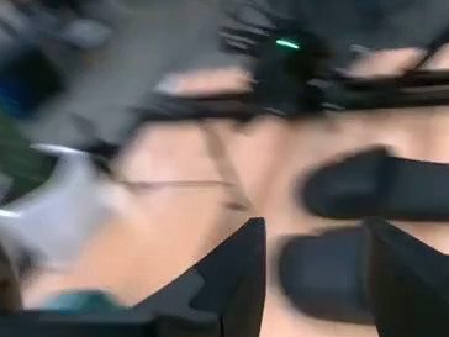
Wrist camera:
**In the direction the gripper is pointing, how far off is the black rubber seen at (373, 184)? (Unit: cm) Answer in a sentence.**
In the pointing direction, the distance still to close between the jaws and the black rubber seen at (373, 184) is 33.5 cm.

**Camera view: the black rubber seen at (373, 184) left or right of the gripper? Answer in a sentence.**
Aligning the TCP with the black rubber seen at (373, 184) requires a shift to the right.

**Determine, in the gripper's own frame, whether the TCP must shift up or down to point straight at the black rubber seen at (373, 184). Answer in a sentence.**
In the gripper frame, the vertical direction toward the black rubber seen at (373, 184) is down.

